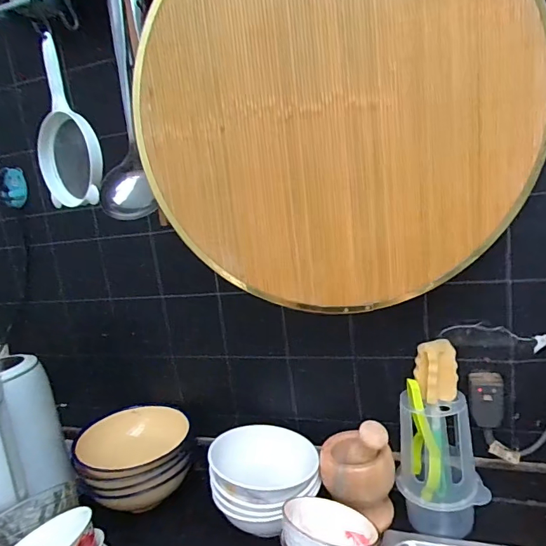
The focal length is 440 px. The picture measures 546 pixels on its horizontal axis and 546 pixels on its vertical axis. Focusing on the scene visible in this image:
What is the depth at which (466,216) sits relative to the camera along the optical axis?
49.9 centimetres

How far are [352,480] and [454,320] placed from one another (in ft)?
0.87

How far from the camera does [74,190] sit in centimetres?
62.2

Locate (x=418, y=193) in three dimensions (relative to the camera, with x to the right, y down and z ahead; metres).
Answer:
(0.165, -0.090, 0.498)

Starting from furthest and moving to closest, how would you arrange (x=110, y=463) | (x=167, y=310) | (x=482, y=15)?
(x=167, y=310)
(x=110, y=463)
(x=482, y=15)

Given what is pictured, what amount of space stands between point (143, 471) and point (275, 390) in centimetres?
24.1

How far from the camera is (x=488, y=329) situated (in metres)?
0.61

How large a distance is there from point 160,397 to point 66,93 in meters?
0.53

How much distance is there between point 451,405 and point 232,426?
0.36 meters

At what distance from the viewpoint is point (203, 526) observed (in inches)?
25.88

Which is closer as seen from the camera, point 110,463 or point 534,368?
point 534,368

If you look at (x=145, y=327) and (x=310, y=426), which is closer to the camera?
(x=310, y=426)

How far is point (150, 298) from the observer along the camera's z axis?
79.7 cm

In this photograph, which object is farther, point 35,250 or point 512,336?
point 35,250

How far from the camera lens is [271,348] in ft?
2.39

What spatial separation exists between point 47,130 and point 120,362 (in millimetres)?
440

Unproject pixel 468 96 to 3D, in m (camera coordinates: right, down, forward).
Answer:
(0.212, -0.191, 0.473)

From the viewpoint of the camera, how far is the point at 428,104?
47.7cm

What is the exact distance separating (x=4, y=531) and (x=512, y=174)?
2.370 feet

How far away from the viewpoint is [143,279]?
30.76 inches

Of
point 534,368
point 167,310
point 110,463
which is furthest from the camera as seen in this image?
point 167,310

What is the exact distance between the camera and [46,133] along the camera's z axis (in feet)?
1.96

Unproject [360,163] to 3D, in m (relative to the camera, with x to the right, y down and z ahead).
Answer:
(0.099, -0.123, 0.491)
